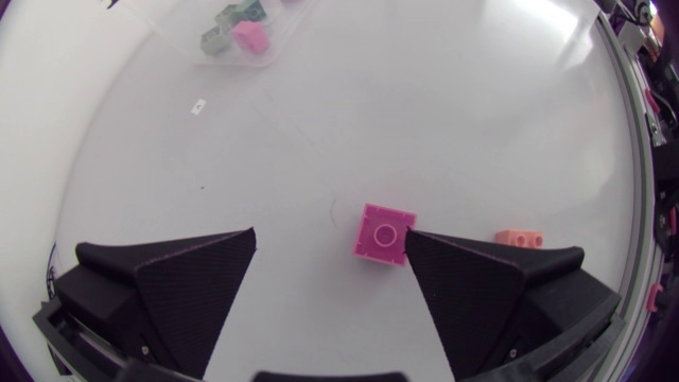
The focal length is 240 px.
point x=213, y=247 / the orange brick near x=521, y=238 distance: 16 cm
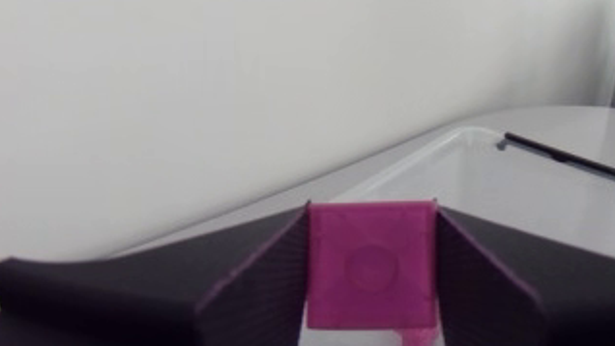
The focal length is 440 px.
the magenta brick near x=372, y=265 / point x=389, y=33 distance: 58 cm
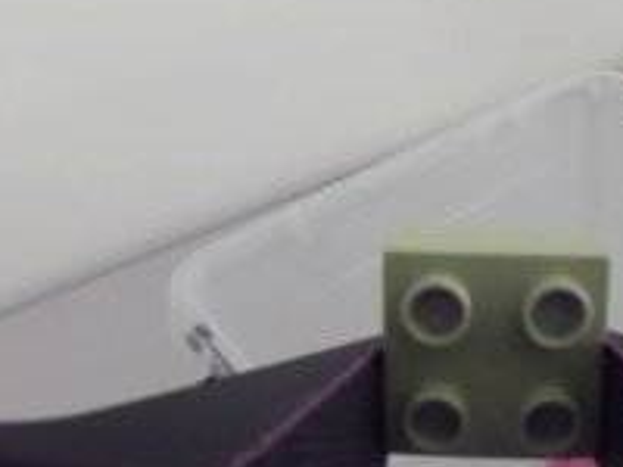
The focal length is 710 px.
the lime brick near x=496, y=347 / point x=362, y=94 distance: 57 cm
